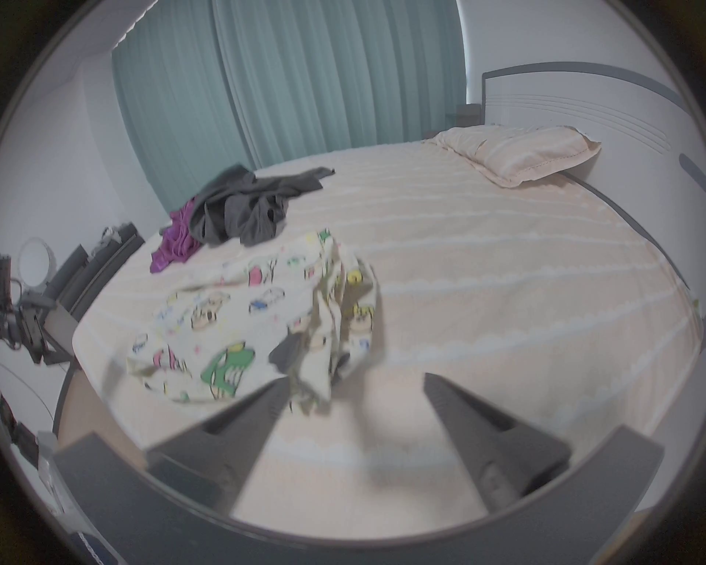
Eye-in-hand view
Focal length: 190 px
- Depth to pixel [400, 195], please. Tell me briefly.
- Looks like 36.8 cm.
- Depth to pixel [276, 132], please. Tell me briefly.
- Looks like 121.8 cm.
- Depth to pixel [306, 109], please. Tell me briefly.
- Looks like 109.5 cm.
